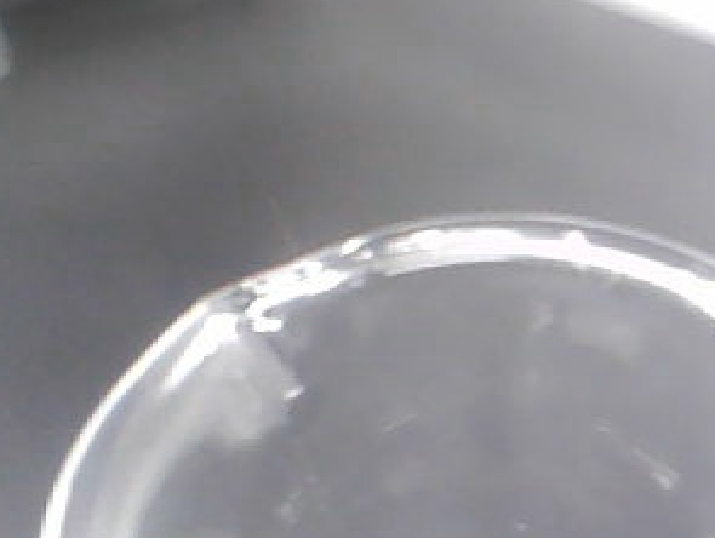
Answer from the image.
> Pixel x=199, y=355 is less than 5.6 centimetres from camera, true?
Nope
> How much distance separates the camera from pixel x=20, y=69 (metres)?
Roughly 0.646 metres from the viewpoint.
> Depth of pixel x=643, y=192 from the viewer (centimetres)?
Approximately 53.3 centimetres.
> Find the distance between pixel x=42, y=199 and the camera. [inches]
I'd say 22.0 inches.
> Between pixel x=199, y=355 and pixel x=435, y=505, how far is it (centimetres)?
Around 2.8 centimetres, point to point.
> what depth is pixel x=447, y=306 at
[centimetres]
Depth: 11.2 centimetres.
